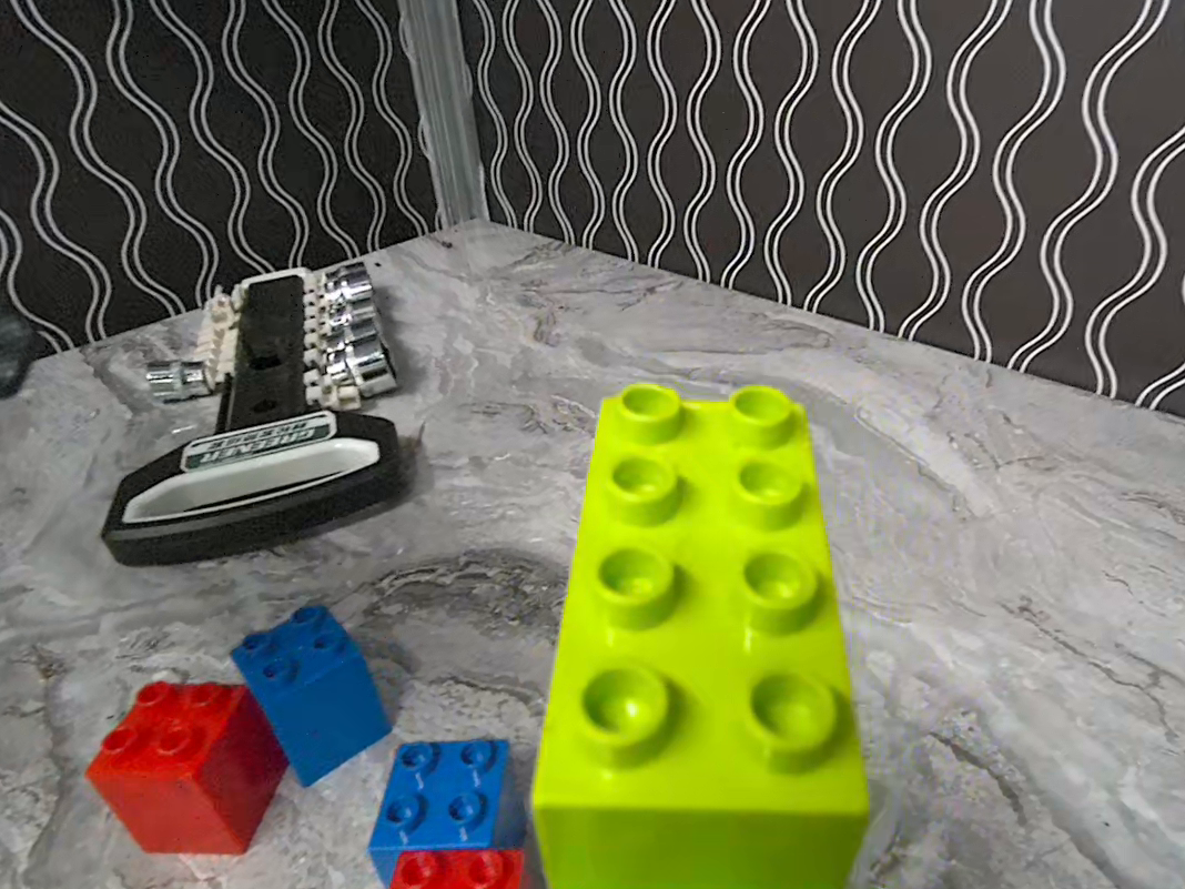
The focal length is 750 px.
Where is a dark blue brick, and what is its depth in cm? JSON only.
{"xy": [443, 809], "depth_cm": 19.9}
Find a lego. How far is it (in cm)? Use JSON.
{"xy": [302, 666], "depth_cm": 23.8}
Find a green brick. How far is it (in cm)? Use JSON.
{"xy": [701, 781], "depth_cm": 7.1}
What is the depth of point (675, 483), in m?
0.097
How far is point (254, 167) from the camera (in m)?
0.616
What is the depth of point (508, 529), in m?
0.353
